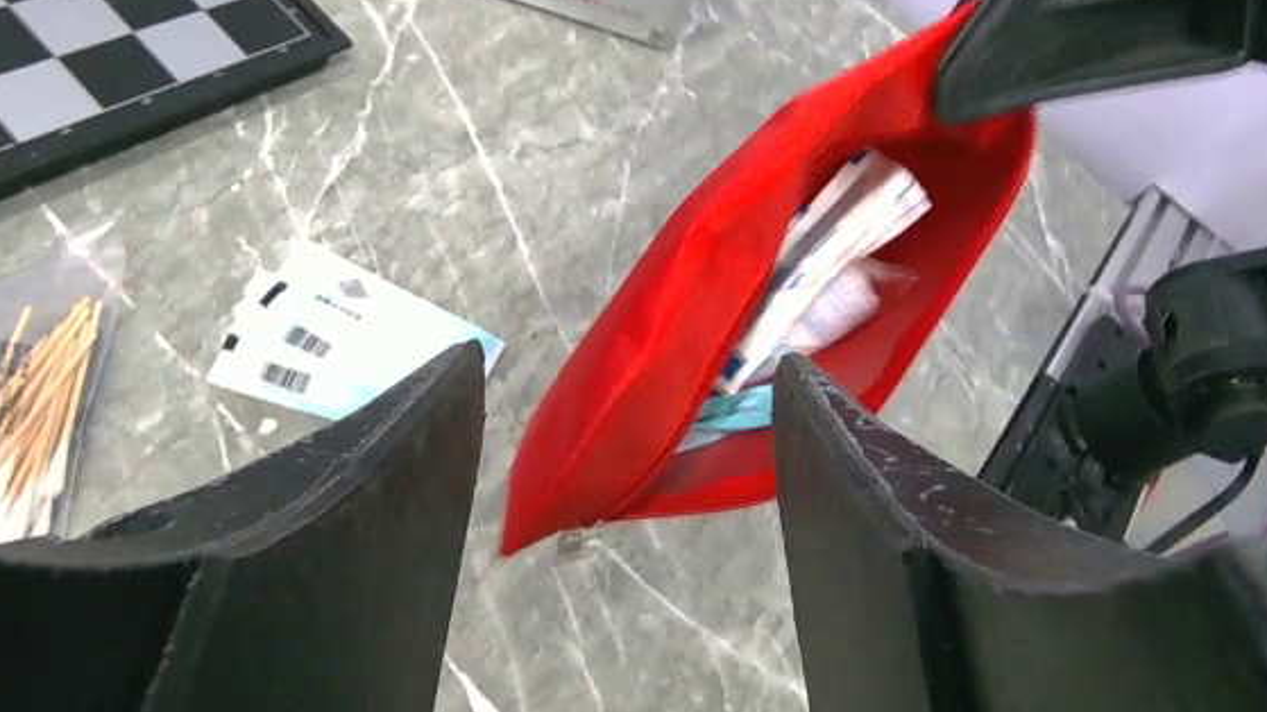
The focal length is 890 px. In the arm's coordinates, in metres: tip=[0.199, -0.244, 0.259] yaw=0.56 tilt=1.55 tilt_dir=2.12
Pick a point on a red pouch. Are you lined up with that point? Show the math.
Red pouch: at (599, 461)
Going straight down, the gripper lands at: (514, 530)
Offset right in the picture ≈ 0.014 m
Offset up in the picture ≈ 0.013 m
Picture right, in the arm's axes = (cos(yaw), sin(yaw)) = (cos(0.56), sin(0.56)) = (0.847, 0.531)
Picture up, in the arm's axes = (-sin(yaw), cos(yaw)) = (-0.531, 0.847)
Move = offset right * picture right + offset up * picture up = 0.014 * (0.847, 0.531) + 0.013 * (-0.531, 0.847) = (0.005, 0.018) m
Goal = tip + move = (0.199, -0.244) + (0.005, 0.018) = (0.204, -0.226) m
Length of the move = sqrt(0.005^2 + 0.018^2) = 0.019 m
Lined up (within 0.02 m)? 0.019 < 0.02, so yes
